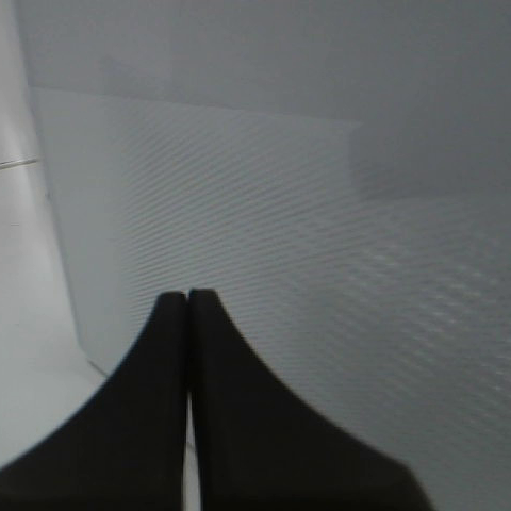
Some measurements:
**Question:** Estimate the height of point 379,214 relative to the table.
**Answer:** Its height is 194 millimeters.

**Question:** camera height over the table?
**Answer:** The camera is at 276 millimeters.

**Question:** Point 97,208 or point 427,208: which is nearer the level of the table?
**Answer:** It's point 97,208.

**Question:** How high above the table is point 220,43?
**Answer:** Its height is 225 millimeters.

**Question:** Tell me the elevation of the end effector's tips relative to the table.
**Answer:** The tips are 174 millimeters up.

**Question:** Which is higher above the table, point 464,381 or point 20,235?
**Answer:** It's point 464,381.

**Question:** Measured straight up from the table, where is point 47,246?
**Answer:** Its height is 0 millimeters.

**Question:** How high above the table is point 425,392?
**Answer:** Its height is 144 millimeters.

